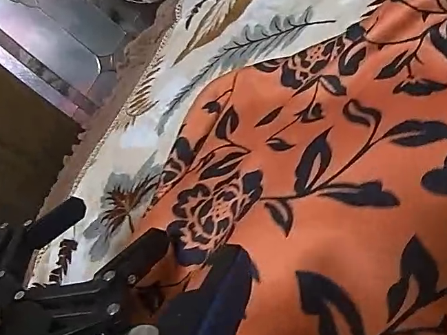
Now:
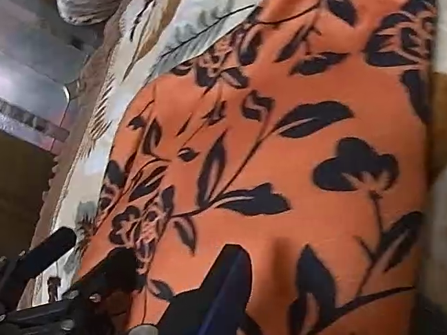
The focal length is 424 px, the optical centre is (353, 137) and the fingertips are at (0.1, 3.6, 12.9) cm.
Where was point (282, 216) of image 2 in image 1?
[390, 210]
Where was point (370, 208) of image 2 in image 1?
out of view
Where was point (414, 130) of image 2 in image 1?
out of view
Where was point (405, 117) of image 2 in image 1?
out of view
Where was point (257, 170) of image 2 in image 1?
[366, 169]
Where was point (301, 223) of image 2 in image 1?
[408, 218]
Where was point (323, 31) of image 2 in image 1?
[424, 60]
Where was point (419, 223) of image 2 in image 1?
out of view
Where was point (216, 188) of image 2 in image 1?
[319, 178]
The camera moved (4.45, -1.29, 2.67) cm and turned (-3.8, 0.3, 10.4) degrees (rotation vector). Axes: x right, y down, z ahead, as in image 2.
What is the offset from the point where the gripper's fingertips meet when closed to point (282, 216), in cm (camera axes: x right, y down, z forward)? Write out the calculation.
Match in image 1: (390, 210)
Lens distortion: small
With the camera's turn undone = (390, 210) rotated by (3.8, -0.3, -10.4) degrees = (397, 174)
Shift in x = 397 - 282 = 115 px
Pixels from centre = 397 - 353 = 44 px
Depth = (focal length * move right - pixels from centre * move ahead) / shift = (424 * 4.45 - 44 * 2.67) / 115 = (1886.8 - 117.48) / 115 = 1769.32 / 115 = 15.4 cm
Right of the camera = (x - centre x) * depth / focal length = (282 - 353) * 15.4 / 424 = -2.6 cm
Down from the camera = (y - centre y) * depth / focal length = (216 - 137) * 15.4 / 424 = 2.9 cm
Offset = (right, down, depth) - fingertips = (-2.6, 2.9, 15.4) - (0.1, 3.6, 12.9) = (-2.7, -0.7, 2.5) cm
Between the fingers? no
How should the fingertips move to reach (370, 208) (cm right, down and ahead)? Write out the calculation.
Match in image 1: out of view, so can't triangulate
Depth ~ 14.0 cm
Right of the camera = (x - centre x) * depth / focal length = (370 - 353) * 14.0 / 424 = 0.6 cm
Down from the camera = (y - centre y) * depth / focal length = (208 - 137) * 14.0 / 424 = 2.3 cm
Offset = (right, down, depth) - fingertips = (0.6, 2.3, 14.0) - (0.1, 3.6, 12.9) = (0.5, -1.3, 1.1) cm
Between the fingers? maybe
